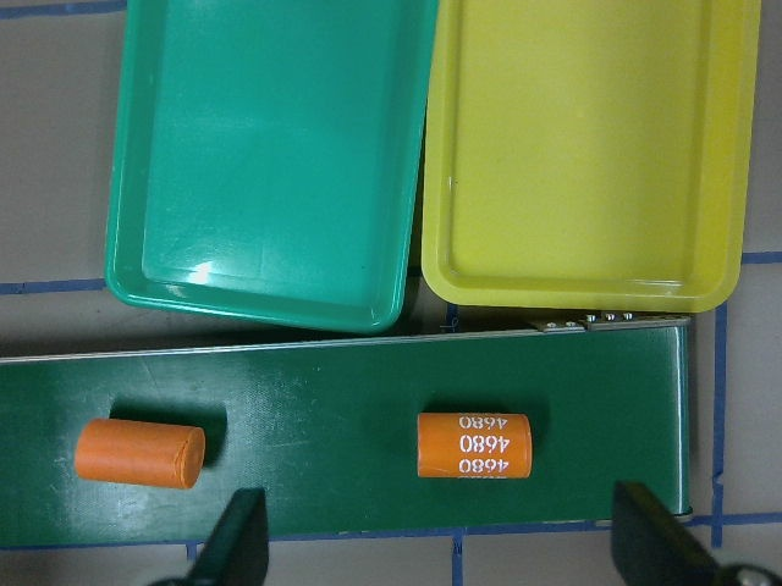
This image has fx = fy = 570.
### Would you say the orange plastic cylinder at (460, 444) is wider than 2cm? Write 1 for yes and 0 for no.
1

